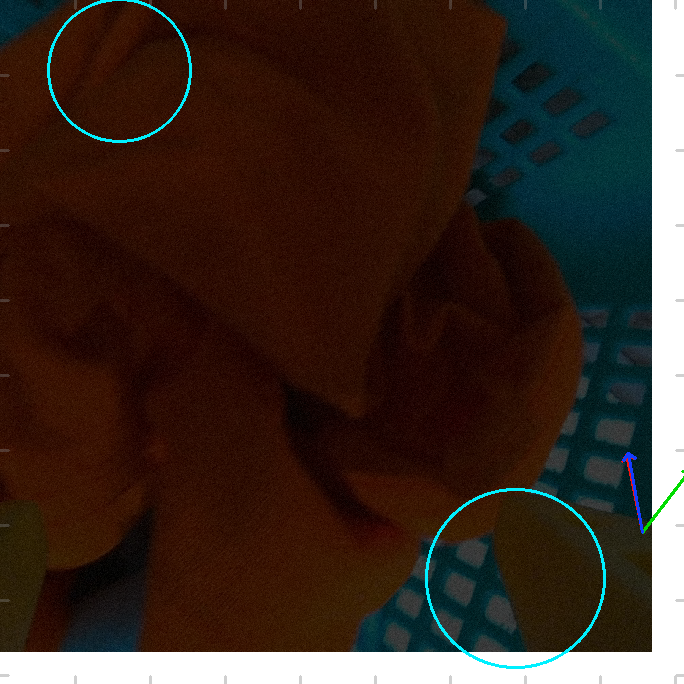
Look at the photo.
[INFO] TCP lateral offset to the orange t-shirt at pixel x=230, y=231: 0.7 cm left.
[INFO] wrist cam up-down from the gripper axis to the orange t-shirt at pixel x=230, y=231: 4.7 cm up.
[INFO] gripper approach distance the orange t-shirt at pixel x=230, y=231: 1.9 cm.
